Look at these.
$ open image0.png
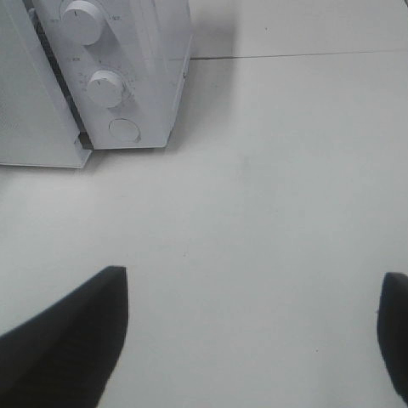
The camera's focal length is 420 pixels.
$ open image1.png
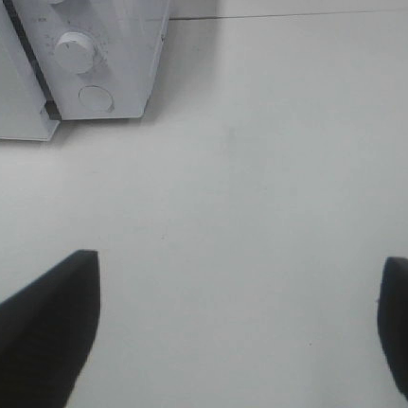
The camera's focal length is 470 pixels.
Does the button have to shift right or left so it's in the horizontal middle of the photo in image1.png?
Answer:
right
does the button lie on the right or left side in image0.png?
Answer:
left
